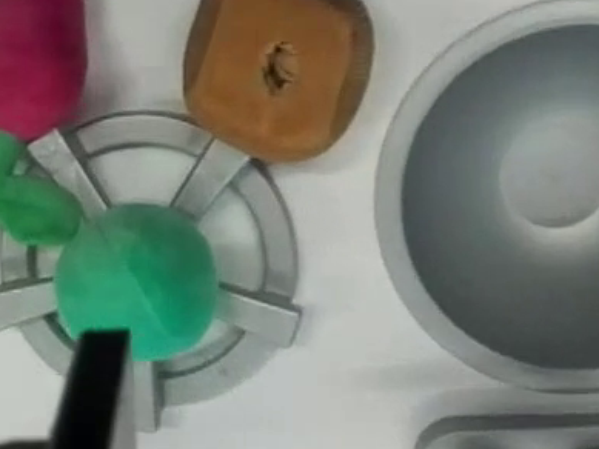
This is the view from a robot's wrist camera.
Seen from the camera, pixel column 68, row 149 lies at a depth of 47.1 cm.
The camera depth at the brown plush fruit at column 281, row 65 is 42.9 cm.
Along the camera's viewing axis, pixel column 444, row 128 is 47.8 cm out.
